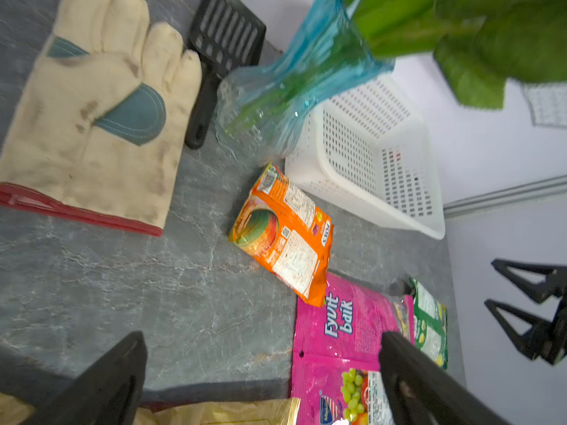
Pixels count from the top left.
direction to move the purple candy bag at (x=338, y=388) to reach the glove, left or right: left
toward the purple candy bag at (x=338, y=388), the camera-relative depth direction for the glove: farther
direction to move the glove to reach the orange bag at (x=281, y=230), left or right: right
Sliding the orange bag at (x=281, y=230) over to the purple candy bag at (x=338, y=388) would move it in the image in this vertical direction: down.
